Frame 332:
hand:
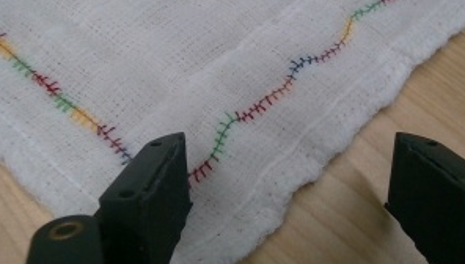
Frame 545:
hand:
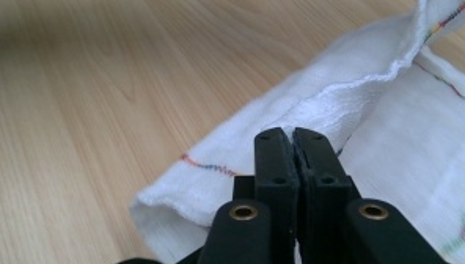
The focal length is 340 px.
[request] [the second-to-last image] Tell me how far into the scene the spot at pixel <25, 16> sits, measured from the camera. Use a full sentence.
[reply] The camera depth at the spot at pixel <25, 16> is 13.9 centimetres.
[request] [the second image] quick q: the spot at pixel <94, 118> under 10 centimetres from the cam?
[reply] No.
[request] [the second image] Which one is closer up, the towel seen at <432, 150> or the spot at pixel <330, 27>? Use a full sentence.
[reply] When the towel seen at <432, 150> and the spot at pixel <330, 27> are compared by distance to the camera, the closer is the towel seen at <432, 150>.
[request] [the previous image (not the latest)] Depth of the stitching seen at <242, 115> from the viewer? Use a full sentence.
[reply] Measured from the camera, the stitching seen at <242, 115> is 12.0 centimetres away.
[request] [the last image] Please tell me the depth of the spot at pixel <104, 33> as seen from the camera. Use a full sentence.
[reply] In camera coordinates, the spot at pixel <104, 33> has a depth of 26.8 centimetres.
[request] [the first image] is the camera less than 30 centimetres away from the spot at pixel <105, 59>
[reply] Yes.
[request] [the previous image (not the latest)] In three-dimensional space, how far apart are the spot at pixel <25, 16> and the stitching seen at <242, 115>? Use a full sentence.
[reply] As the crow flies, the spot at pixel <25, 16> to the stitching seen at <242, 115> is 9.4 centimetres.
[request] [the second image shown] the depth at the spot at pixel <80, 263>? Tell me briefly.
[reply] The depth of the spot at pixel <80, 263> is 17.1 centimetres.
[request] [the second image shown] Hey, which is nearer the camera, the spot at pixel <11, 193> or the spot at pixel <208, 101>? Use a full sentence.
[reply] Comparing how far the spot at pixel <11, 193> and the spot at pixel <208, 101> are from the camera, the nearer is the spot at pixel <11, 193>.
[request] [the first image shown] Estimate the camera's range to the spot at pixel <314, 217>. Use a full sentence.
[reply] Measured from the camera, the spot at pixel <314, 217> is 10.6 centimetres away.
